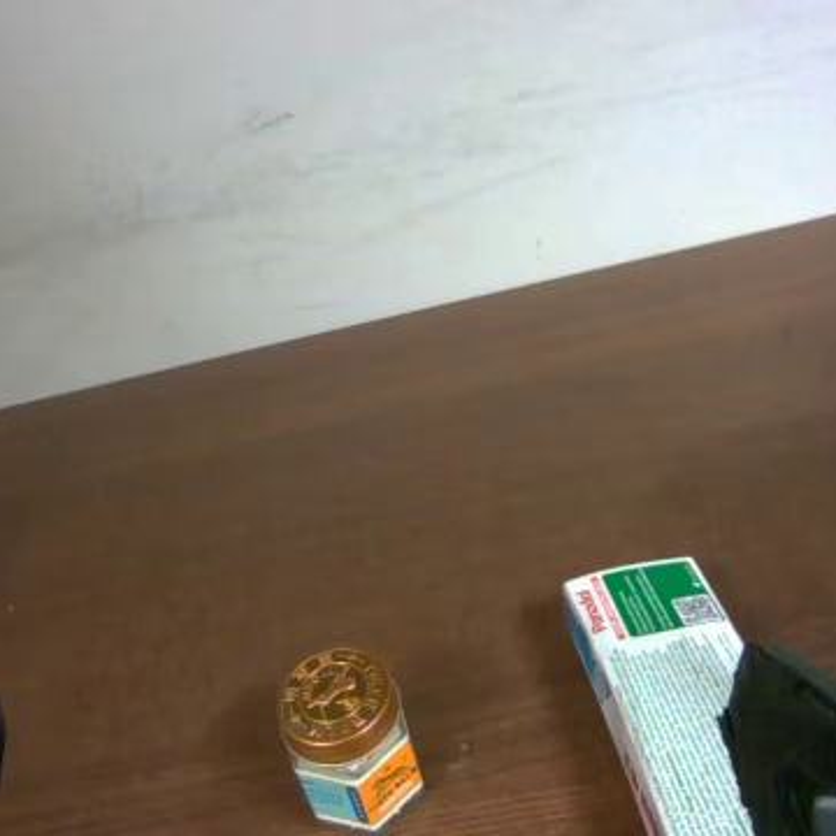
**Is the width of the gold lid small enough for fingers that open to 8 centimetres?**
Yes

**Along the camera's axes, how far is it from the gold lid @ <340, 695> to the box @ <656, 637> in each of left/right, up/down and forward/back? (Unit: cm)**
Right by 11.0 centimetres, up by 1.2 centimetres, forward by 2.2 centimetres

